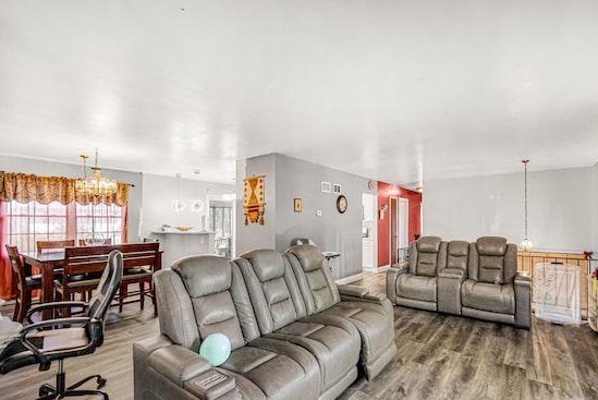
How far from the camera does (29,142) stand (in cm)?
442

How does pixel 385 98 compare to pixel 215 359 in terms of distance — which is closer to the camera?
pixel 215 359

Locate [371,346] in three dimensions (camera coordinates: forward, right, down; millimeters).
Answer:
(2394, 634, 1263)

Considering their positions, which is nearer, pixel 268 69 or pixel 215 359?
pixel 215 359

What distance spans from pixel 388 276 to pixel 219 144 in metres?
3.46

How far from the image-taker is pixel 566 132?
11.7 feet

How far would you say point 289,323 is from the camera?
8.30ft

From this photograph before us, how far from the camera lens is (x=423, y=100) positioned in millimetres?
2713

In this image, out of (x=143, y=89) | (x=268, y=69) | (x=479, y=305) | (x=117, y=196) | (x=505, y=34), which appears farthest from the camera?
(x=117, y=196)

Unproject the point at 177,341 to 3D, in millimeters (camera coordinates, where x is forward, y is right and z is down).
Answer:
(1831, -774, 908)

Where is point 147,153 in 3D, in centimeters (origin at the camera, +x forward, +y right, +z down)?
(505, -255, -78)

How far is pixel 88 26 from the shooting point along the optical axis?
1784 mm

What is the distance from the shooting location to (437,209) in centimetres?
763

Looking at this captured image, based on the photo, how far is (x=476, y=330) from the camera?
355 cm

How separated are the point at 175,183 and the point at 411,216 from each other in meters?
7.68

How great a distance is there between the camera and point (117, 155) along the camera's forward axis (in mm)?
5258

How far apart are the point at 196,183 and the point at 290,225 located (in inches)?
169

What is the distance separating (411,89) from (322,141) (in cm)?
175

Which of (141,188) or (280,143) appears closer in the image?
(280,143)

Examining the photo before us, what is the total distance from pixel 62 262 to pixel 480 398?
4.77 meters

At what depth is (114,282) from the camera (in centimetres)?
238

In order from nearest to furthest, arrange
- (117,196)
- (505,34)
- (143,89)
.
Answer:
(505,34), (143,89), (117,196)

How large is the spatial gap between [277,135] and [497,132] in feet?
9.32
